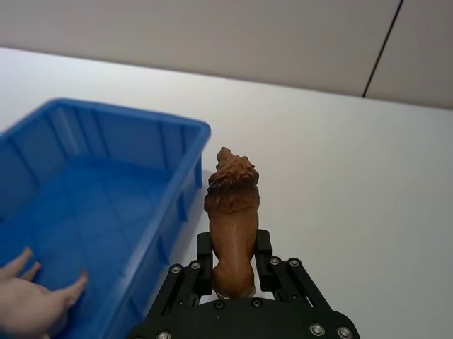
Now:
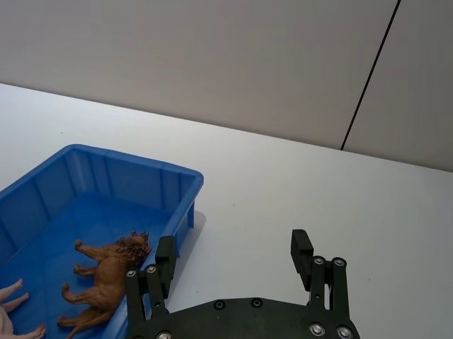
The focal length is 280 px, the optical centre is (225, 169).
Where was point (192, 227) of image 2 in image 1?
[200, 187]
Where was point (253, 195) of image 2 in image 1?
[266, 150]
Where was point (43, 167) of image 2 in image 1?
[23, 125]
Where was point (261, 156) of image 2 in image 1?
[272, 108]
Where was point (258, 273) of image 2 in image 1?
[278, 234]
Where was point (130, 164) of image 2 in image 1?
[124, 118]
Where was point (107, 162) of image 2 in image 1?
[98, 117]
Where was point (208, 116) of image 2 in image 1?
[210, 68]
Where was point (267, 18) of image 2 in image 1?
out of view
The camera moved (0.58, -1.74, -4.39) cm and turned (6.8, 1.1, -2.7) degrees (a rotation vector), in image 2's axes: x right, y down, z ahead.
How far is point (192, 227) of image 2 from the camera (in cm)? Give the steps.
Same point in image 1: (200, 187)
Lens distortion: small
With the camera's turn undone = (200, 187) rotated by (-6.8, -1.1, 2.7) degrees = (193, 219)
Disparity in y = 219 − 227 = -8 px, too small to triangulate
Depth ≈ 34.8 cm
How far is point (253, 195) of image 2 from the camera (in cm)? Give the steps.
Same point in image 1: (266, 150)
Lens distortion: small
With the camera's turn undone = (266, 150) rotated by (-6.8, -1.1, 2.7) degrees = (261, 185)
Disparity in y = 185 − 195 = -10 px
Pixels from centre = 185 − 169 = 16 px
Depth = (focal length × move down − pixels from centre × move ahead) ÷ disparity = (280 × (-1.74) − 16 × (-4.39)) ÷ (-10) = (-487.2 − (-70.24)) ÷ (-10) = -416.96 ÷ (-10) = 41.7 cm
